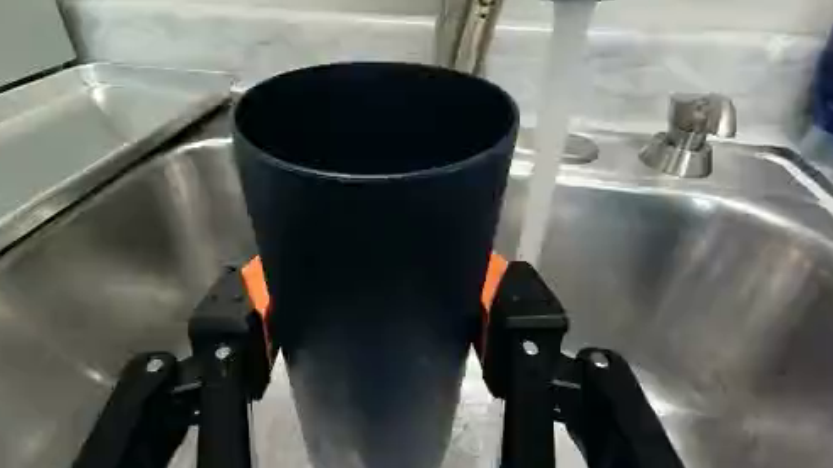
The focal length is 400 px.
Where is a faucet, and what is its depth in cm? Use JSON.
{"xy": [679, 151], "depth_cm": 33.4}
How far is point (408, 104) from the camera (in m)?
0.152
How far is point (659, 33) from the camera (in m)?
0.382
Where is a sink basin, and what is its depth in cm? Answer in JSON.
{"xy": [742, 285], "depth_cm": 29.7}
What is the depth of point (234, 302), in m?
0.129
